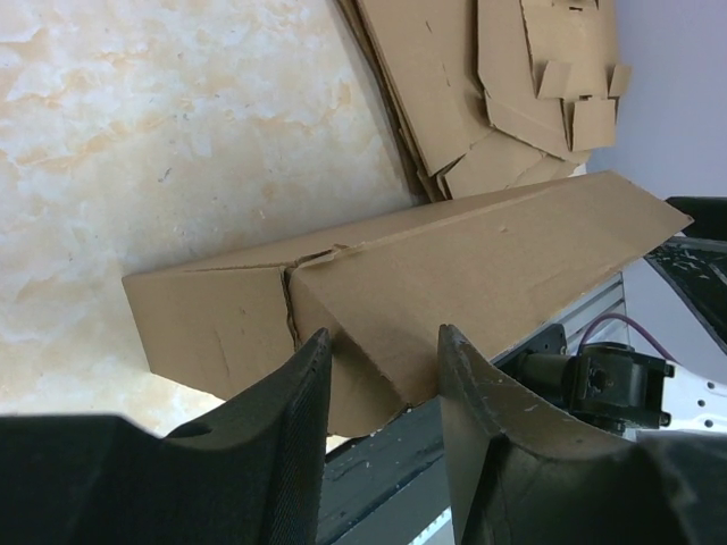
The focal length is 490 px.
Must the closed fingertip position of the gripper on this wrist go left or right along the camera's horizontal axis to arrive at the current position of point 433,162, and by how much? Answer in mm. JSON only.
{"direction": "right", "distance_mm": 54}

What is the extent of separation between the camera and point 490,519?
72 mm

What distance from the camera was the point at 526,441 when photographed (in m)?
0.066

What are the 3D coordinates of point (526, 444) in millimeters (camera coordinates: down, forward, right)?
(23, 63, 22)

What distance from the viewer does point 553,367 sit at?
514 millimetres

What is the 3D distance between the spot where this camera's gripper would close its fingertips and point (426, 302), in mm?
26

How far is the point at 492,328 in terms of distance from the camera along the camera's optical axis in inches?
6.79

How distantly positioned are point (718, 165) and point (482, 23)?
1.324ft

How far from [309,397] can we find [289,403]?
0.012m

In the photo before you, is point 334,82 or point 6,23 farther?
point 334,82

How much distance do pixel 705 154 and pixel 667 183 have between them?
6.0 cm

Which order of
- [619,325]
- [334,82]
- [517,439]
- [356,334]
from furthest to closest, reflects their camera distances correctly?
[619,325] > [334,82] > [356,334] > [517,439]

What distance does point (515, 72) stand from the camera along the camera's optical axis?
51.2cm

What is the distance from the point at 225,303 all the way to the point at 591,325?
621 millimetres

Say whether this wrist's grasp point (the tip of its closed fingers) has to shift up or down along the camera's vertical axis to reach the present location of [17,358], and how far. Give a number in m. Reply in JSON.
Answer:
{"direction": "down", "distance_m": 0.026}

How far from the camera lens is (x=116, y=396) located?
29.4cm

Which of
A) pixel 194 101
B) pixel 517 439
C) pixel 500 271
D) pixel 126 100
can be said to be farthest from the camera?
pixel 194 101

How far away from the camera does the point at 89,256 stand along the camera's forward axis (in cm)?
28.5

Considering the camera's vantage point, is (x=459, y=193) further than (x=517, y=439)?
Yes

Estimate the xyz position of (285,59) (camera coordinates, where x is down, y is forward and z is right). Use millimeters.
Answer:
(-160, 370, -58)

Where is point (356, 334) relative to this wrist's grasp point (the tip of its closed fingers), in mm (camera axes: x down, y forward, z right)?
(0, 1, -10)

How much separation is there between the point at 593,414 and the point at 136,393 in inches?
15.47

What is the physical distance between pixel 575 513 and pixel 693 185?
2.498ft

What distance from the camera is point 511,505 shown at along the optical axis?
61 millimetres

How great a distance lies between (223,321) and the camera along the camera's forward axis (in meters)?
0.209

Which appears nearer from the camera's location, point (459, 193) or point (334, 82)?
point (334, 82)

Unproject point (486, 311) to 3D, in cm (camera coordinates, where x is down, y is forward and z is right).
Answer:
(1.4, 17.7, 4.5)
